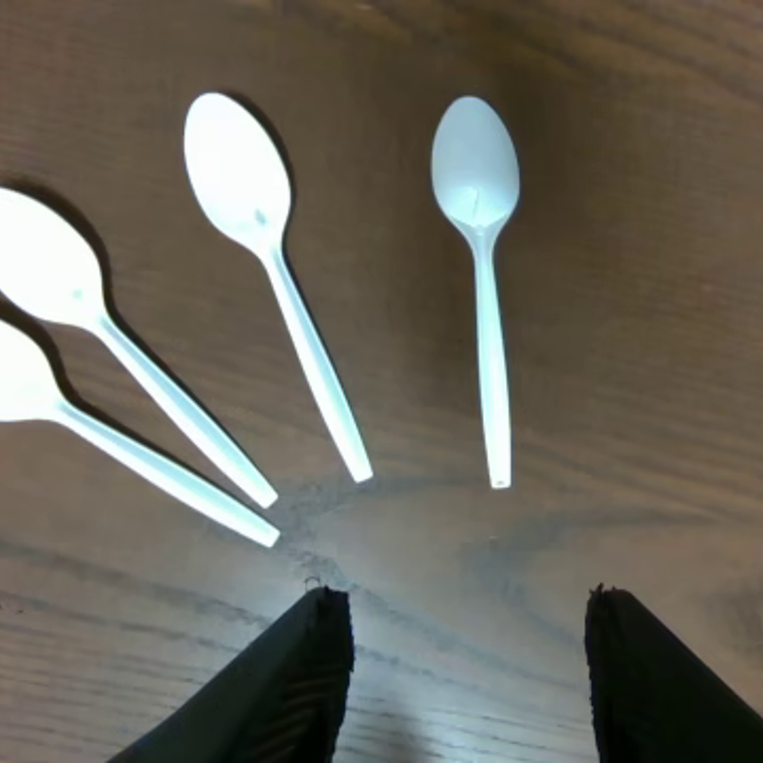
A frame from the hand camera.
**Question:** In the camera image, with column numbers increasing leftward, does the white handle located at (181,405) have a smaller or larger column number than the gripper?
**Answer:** larger

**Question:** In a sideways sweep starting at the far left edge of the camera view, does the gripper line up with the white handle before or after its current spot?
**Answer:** before

